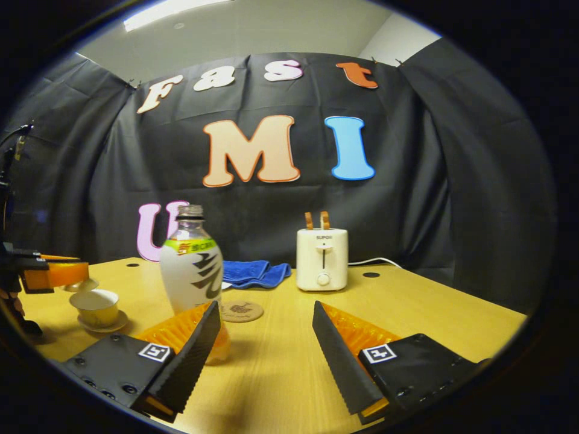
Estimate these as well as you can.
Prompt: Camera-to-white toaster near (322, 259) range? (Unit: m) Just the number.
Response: 0.42

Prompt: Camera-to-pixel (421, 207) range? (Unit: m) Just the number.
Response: 0.63

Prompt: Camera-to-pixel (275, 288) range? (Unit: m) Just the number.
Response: 0.45

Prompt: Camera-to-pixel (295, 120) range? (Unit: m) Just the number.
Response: 0.65

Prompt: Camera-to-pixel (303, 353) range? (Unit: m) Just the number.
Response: 0.19

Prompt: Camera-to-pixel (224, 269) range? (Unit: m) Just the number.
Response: 0.52

